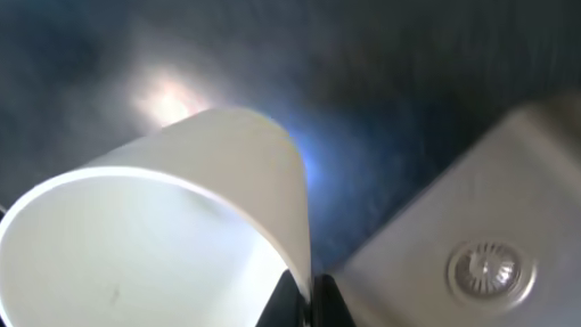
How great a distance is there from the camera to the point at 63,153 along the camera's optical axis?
1.092 feet

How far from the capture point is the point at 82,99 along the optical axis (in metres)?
0.319

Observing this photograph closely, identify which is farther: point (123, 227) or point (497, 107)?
point (497, 107)

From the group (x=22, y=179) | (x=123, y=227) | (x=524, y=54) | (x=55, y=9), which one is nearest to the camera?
(x=123, y=227)

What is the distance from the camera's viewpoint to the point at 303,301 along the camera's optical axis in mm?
82

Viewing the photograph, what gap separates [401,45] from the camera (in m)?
0.275

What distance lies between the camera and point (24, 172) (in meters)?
0.342

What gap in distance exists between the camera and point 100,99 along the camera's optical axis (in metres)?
0.317

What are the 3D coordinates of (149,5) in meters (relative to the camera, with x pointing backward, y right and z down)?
(-0.294, -0.109, -0.123)

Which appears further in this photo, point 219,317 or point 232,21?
point 232,21

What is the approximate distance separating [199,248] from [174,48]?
0.707ft

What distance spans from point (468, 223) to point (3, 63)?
16.10 inches

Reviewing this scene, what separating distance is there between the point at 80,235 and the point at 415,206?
0.836 feet

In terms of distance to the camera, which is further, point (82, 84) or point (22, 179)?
point (22, 179)

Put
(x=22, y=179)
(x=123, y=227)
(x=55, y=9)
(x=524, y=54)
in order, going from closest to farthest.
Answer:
1. (x=123, y=227)
2. (x=524, y=54)
3. (x=55, y=9)
4. (x=22, y=179)

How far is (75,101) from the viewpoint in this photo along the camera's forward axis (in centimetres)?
32.0

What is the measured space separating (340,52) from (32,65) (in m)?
0.255

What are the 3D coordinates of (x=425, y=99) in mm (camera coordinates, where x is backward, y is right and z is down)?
(-282, 104, -49)

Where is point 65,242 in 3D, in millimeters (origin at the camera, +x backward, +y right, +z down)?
(-100, -59, 21)

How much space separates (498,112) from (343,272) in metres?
0.181

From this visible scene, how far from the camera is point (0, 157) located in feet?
1.120

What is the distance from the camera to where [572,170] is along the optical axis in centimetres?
27.7

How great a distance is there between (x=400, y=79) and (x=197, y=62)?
0.159 metres
